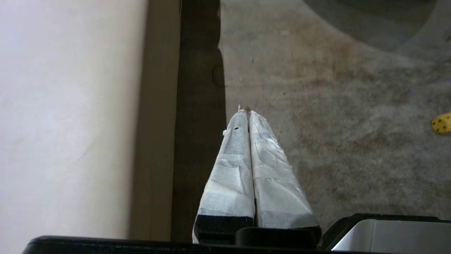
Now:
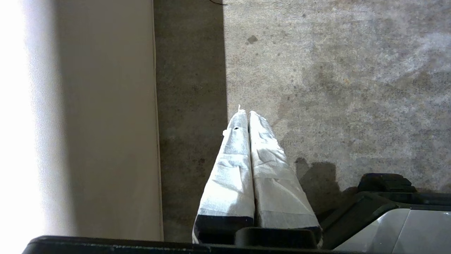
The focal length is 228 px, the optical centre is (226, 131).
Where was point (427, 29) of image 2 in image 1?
[375, 103]
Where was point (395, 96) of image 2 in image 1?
[363, 150]
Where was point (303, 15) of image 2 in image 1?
[283, 93]
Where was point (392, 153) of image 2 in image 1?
[371, 199]
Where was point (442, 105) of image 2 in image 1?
[401, 158]
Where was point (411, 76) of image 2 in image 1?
[372, 135]
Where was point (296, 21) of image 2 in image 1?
[278, 97]
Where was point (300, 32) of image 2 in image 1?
[282, 104]
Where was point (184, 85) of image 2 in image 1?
[193, 143]
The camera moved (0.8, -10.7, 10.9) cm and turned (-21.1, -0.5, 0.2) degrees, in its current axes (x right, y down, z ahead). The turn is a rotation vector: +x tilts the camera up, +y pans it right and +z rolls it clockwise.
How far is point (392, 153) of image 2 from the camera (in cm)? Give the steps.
Match in image 1: (371, 199)
Lens distortion: small
Without the rotation = (371, 199) rotated by (21.1, 0.5, -0.2) degrees = (368, 113)
Shift in y = 113 - 153 = -40 px
Pixels from centre = 113 - 131 = -18 px
Depth = (focal length * move down - pixels from centre * move ahead) / shift = (228 * (-10.7) - (-18) * 10.9) / (-40) = (-2439.6 - (-196.2)) / (-40) = -2243.4 / (-40) = 56.1 cm
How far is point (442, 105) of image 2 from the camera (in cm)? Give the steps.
Match in image 1: (401, 158)
Lens distortion: small
Without the rotation = (401, 158) rotated by (21.1, 0.5, -0.2) degrees = (409, 72)
Shift in x = 409 - 442 = -33 px
Pixels from centre = 409 - 226 = 183 px
Depth = (focal length * move right - pixels from centre * move ahead) / shift = (228 * 0.8 - 183 * 10.9) / (-33) = (182.4 - 1994.7) / (-33) = -1812.3 / (-33) = 54.9 cm
